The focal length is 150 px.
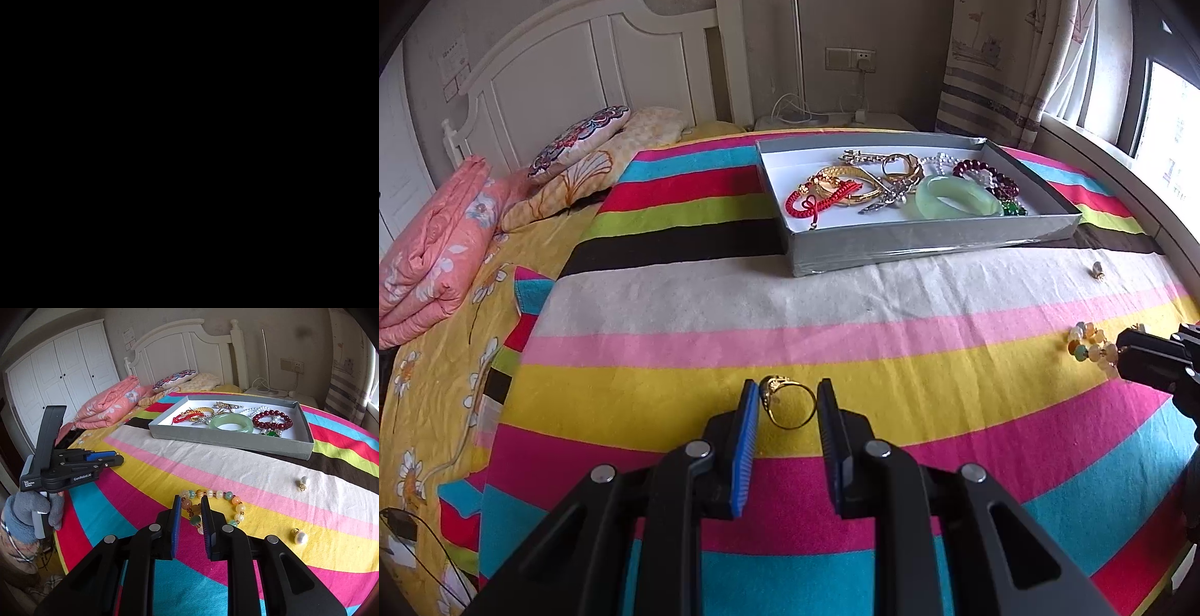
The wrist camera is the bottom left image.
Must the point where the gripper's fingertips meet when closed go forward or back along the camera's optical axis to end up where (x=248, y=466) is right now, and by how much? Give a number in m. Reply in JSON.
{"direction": "forward", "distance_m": 0.057}

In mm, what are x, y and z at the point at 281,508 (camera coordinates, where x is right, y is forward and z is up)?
(99, 131, -48)

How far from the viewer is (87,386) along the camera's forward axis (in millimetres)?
1529

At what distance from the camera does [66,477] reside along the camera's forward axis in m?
0.13

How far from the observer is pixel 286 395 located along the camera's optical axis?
0.72m

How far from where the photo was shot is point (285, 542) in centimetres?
10.4

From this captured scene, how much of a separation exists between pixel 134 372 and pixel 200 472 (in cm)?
197.3

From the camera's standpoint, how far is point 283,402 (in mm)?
263

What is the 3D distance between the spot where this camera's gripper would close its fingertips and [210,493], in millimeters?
42

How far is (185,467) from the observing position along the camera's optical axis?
0.21m

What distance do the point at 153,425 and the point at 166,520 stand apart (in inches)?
8.59

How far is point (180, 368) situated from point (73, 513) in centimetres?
142.0

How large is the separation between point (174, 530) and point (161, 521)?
0.01 m

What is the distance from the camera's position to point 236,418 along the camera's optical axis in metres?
0.26

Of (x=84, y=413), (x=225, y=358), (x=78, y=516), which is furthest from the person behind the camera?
(x=84, y=413)

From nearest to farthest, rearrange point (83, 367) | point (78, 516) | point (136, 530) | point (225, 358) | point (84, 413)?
point (136, 530), point (78, 516), point (225, 358), point (84, 413), point (83, 367)

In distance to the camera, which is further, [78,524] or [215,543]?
[78,524]

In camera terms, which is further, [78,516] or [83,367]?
[83,367]

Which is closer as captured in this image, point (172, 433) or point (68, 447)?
point (172, 433)

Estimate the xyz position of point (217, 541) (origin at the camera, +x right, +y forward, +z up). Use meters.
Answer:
(0.014, 0.070, -0.042)

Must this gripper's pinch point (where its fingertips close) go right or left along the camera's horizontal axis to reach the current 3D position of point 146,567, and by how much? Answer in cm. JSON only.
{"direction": "left", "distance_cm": 2.0}

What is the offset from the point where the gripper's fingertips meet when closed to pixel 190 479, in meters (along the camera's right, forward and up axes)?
(-0.001, 0.064, 0.017)

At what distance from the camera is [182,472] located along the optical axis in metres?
0.20

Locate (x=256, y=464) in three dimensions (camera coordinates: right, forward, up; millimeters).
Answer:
(91, 186, 0)

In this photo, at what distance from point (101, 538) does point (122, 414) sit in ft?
3.62

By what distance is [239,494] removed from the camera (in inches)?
6.28

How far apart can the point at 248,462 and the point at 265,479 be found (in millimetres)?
38
